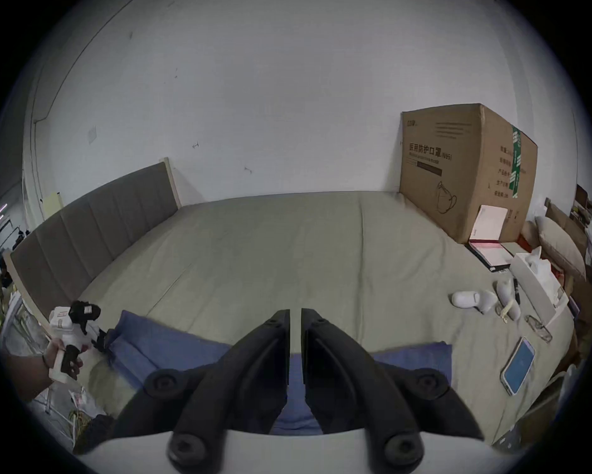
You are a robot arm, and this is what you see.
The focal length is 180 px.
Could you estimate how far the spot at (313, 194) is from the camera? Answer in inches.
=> ~38.6 inches
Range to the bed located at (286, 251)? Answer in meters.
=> ~0.523 meters
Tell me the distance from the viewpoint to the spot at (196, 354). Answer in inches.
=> ~9.8 inches
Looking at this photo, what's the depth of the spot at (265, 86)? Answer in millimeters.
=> ~747 millimeters
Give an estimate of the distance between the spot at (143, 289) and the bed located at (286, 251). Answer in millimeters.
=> ~469 millimeters
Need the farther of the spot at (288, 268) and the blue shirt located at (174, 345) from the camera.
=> The spot at (288, 268)
